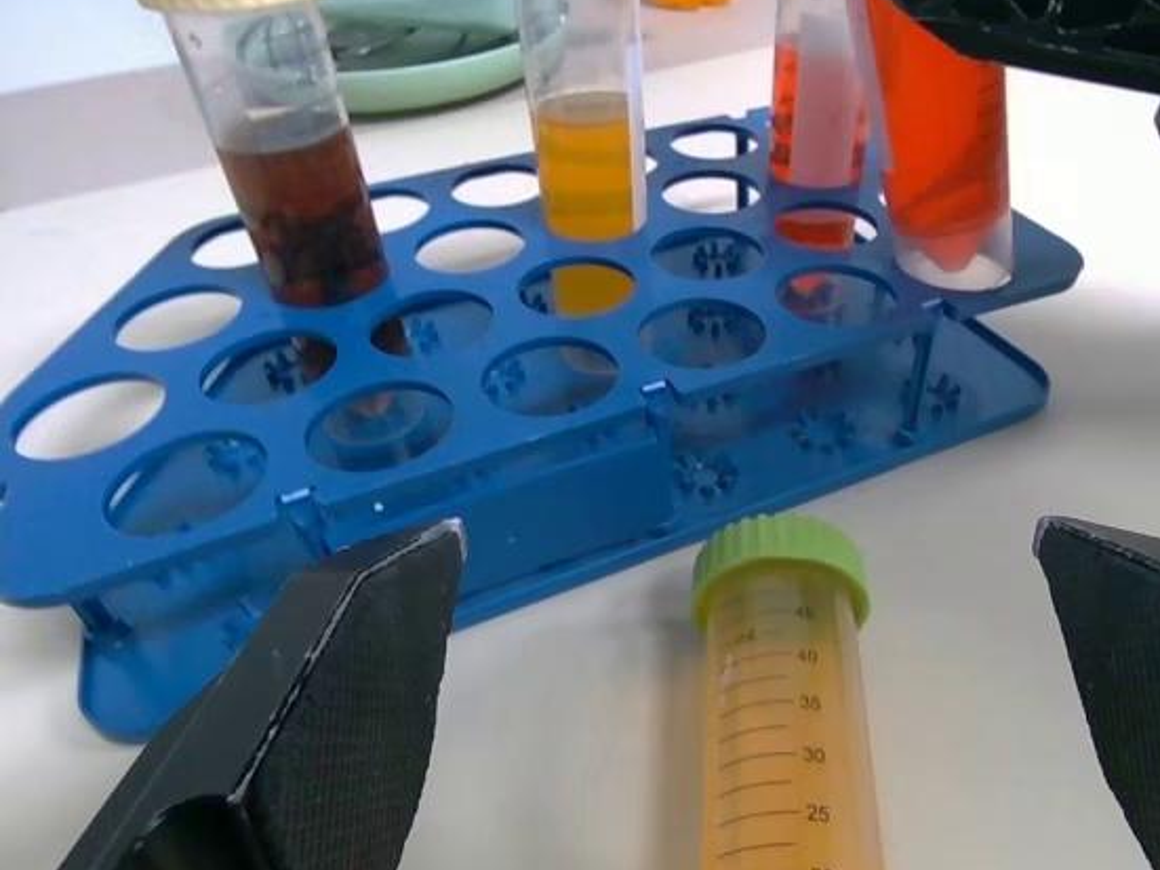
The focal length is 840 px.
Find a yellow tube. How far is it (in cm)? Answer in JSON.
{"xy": [792, 856], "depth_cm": 12.0}
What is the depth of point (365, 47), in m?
0.419
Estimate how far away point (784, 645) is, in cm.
14.7
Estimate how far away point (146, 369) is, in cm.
18.3
